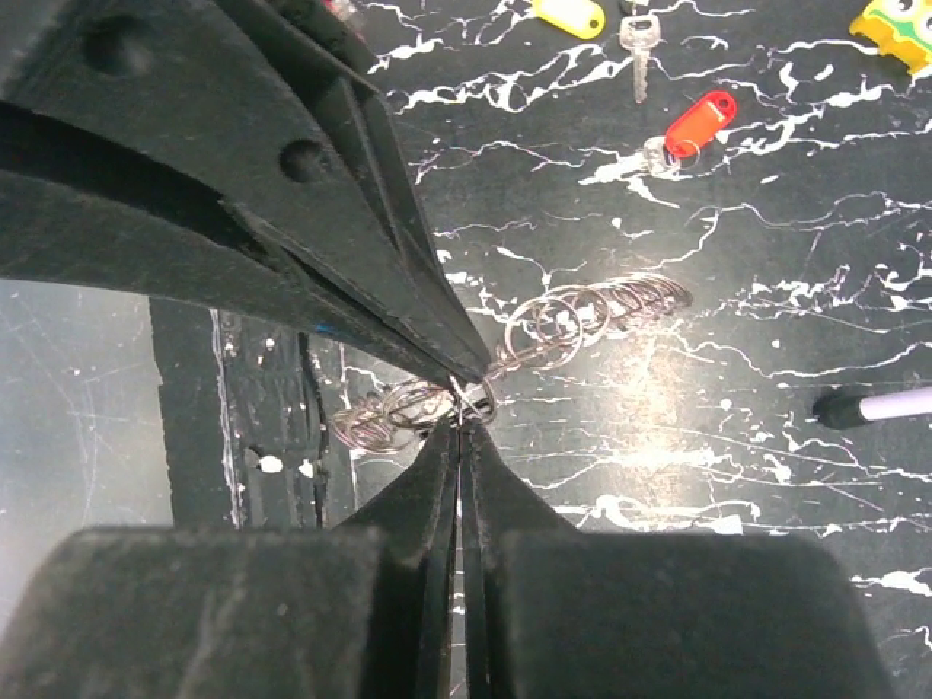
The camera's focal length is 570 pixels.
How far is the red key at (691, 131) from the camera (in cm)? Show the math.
True size ≈ 5.1 cm
Edges: (668, 153), (731, 95)
Apparent size = √((731 - 668)² + (153 - 95)²) = 86 px
Depth = focal length × true size / apparent size = 570 × 5.1 / 86 = 33.8 cm
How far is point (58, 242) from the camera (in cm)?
8.4
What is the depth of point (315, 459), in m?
0.424
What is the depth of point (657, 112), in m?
0.362
